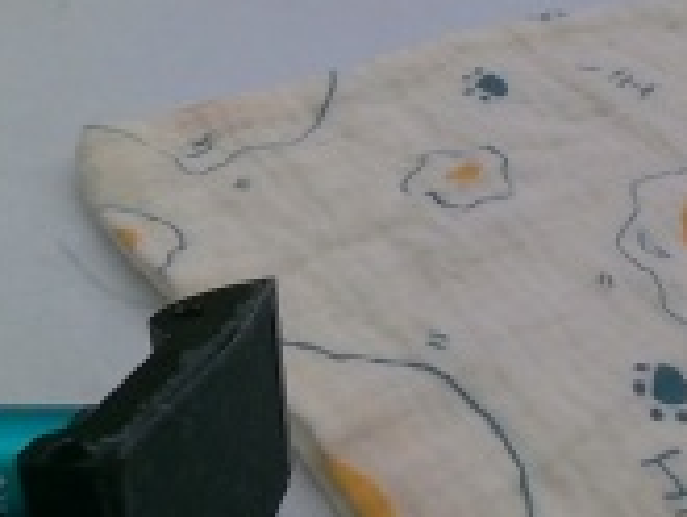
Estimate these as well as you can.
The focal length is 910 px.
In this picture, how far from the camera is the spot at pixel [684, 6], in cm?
Around 33.3 cm.

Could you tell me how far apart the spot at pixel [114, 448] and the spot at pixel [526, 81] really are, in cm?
Around 23.8 cm.

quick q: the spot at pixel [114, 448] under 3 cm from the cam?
No.

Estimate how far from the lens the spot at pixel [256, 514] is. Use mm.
Around 89 mm.

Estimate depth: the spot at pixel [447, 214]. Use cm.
Around 23.1 cm.

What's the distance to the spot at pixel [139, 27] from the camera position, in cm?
Around 29.0 cm.

